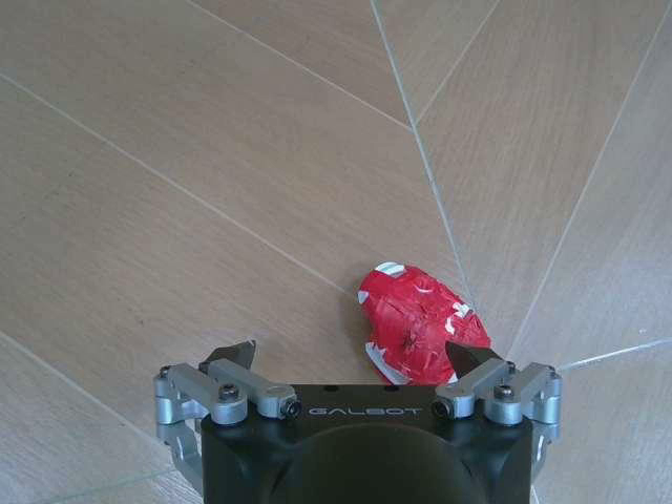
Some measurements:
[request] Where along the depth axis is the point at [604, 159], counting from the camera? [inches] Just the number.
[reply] 13.3
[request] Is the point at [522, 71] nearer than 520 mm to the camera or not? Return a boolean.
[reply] True
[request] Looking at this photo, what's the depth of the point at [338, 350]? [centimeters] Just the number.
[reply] 27.2
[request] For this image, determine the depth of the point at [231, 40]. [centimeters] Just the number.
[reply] 33.8
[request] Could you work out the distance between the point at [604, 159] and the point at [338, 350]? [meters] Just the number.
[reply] 0.272
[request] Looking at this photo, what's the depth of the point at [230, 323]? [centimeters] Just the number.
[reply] 27.1
